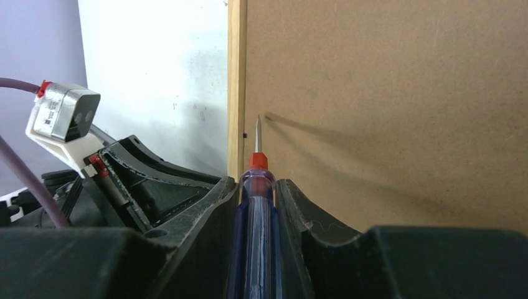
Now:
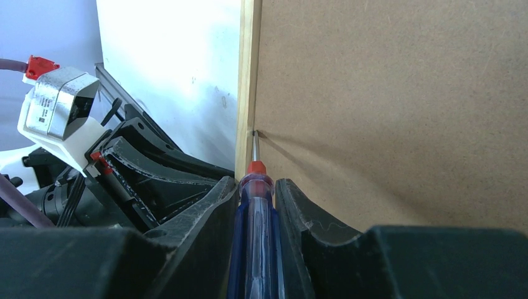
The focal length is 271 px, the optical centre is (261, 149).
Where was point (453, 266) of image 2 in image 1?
on the gripper
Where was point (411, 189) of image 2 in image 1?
[360, 131]
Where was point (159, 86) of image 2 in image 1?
[147, 120]
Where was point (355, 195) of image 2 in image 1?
[321, 155]
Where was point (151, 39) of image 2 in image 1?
[138, 81]
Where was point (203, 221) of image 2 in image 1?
on the gripper
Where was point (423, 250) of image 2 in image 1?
on the gripper
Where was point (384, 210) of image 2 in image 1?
[345, 158]
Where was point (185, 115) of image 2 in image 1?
[172, 139]
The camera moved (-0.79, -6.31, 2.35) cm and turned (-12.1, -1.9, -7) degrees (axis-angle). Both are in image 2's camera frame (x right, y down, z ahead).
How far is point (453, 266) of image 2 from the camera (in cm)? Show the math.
Match in image 1: it moves with the camera, so can't triangulate
Depth by eye ≈ 3.0 cm
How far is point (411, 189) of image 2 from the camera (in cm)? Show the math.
Match in image 1: (360, 131)
Lens distortion: small
Without the rotation = (360, 131) rotated by (12.1, 1.9, 7) degrees = (379, 85)
Parallax in y = 85 - 189 = -104 px
Pixels from centre = 85 - 149 = -64 px
Depth = (focal length × move down - pixels from centre × move ahead) / parallax = (271 × (-6.31) - (-64) × 2.35) / (-104) = (-1710.01 - (-150.4)) / (-104) = -1559.61 / (-104) = 15.0 cm
